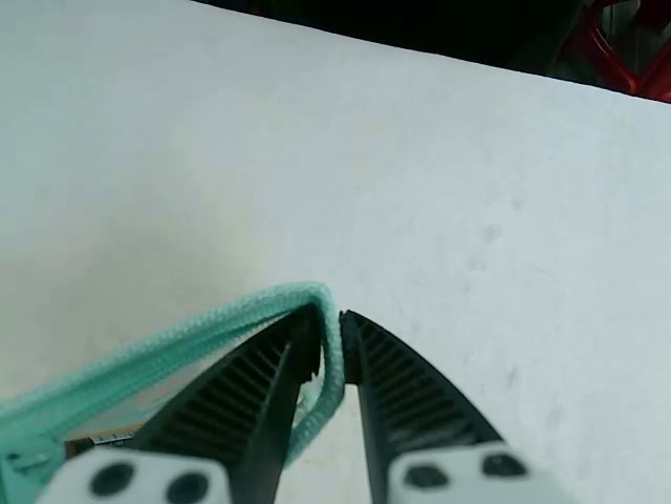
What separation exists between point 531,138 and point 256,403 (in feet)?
0.879

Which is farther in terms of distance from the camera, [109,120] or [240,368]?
[109,120]

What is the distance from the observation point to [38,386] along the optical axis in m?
0.276

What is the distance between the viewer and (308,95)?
1.021 ft

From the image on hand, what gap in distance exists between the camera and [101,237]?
0.975 feet

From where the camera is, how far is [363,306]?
282mm

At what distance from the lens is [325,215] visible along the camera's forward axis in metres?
0.297

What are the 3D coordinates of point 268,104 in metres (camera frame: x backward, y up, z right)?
(-0.312, 0.092, -0.040)

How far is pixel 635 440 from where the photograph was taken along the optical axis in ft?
0.865

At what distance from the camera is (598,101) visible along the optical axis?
30.4 centimetres

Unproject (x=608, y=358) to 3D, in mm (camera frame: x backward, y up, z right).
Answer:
(-273, -65, 159)

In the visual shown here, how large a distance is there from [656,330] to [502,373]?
0.306ft

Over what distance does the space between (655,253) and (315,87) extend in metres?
0.232

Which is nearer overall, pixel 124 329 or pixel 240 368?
pixel 240 368

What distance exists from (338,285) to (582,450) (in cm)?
16.3

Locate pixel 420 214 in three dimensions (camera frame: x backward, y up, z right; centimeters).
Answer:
(-29.3, 1.9, 5.6)

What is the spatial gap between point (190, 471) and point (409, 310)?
21.9 cm

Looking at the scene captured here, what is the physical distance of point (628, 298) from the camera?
279mm

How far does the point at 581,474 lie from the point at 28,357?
32.1cm

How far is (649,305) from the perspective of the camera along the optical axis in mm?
278
